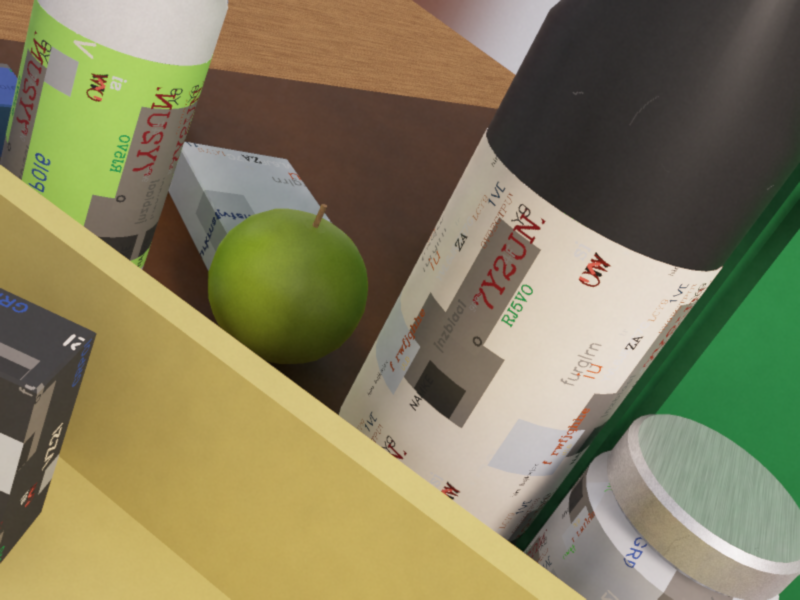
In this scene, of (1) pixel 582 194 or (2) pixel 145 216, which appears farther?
(2) pixel 145 216

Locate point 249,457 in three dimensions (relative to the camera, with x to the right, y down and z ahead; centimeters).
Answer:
(-4.2, 4.4, 22.9)

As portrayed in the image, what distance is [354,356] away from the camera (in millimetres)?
388

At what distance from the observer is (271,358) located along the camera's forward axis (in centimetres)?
33.8

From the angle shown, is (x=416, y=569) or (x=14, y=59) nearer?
(x=416, y=569)

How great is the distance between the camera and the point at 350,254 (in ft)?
1.115

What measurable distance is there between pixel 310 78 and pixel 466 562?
3538 millimetres

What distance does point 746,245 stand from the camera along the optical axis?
0.831 feet

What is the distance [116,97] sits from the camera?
0.923 ft

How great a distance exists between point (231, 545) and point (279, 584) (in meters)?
0.018

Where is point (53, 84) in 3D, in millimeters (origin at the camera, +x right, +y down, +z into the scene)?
(-118, -73, 280)

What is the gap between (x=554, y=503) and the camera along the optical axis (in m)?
0.309

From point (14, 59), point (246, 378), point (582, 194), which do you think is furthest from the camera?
point (14, 59)

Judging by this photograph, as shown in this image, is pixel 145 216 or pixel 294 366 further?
pixel 294 366

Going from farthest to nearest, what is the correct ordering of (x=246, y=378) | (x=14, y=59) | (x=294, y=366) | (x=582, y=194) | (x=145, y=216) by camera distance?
(x=14, y=59) > (x=294, y=366) > (x=145, y=216) > (x=246, y=378) > (x=582, y=194)

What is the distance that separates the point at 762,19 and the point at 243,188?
286 millimetres

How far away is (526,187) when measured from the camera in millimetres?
208

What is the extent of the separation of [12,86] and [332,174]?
0.717 ft

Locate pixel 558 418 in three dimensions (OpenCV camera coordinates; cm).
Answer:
(4.4, 3.3, 23.1)

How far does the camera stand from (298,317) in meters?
0.322

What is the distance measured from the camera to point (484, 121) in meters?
0.810

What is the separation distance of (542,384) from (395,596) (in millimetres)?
69

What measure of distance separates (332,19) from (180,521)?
4.608 meters
